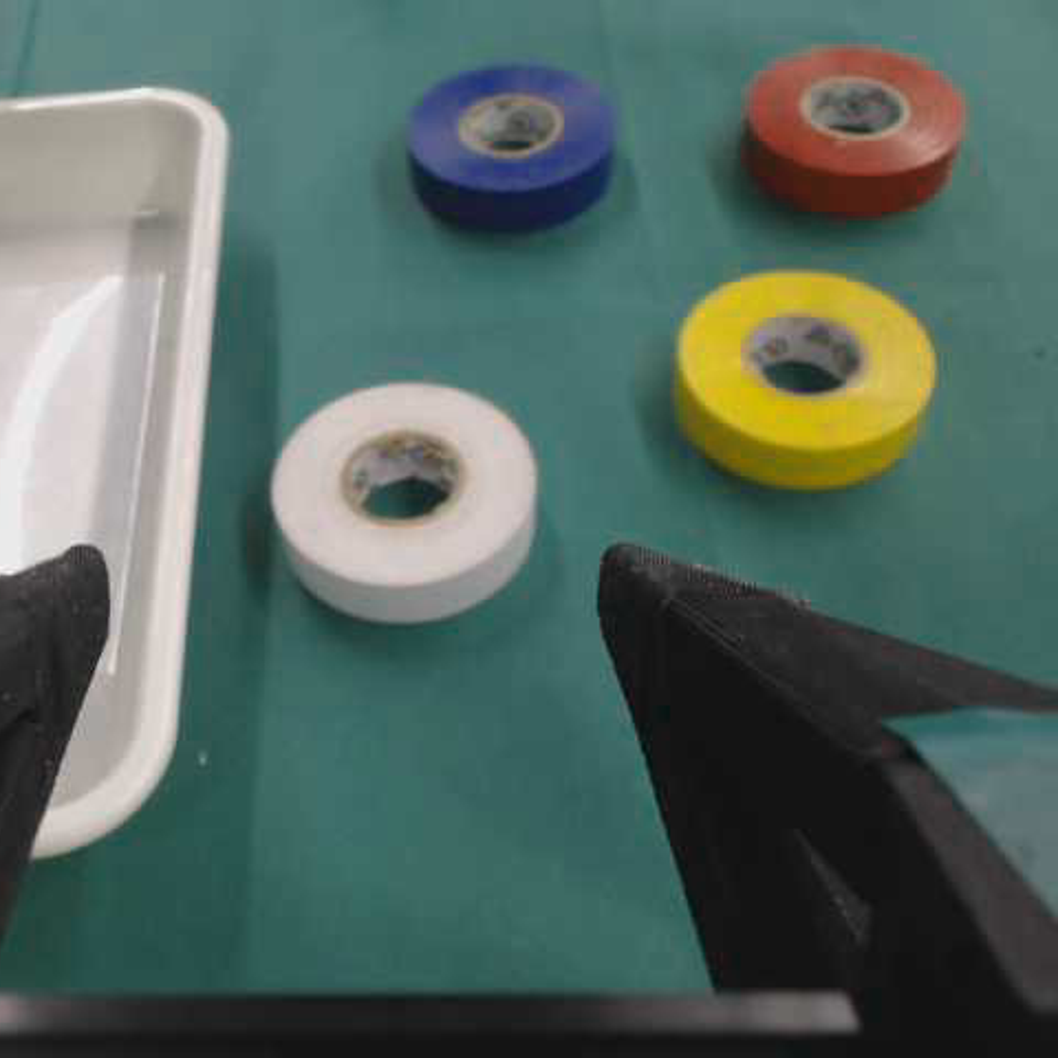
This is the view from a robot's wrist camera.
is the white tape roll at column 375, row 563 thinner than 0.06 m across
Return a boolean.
False
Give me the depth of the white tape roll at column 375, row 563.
About 15.2 in.
